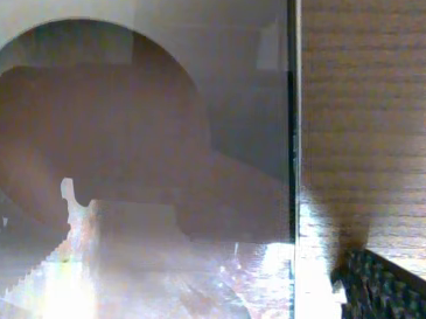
(1) Up or down, in the image from the gripper's camera, to point the fingers at the phone at 131,99?
Solution: Up.
(2) depth from camera for the phone at 131,99
(Unit: cm) A rough figure will do.
Solution: Approx. 7 cm.
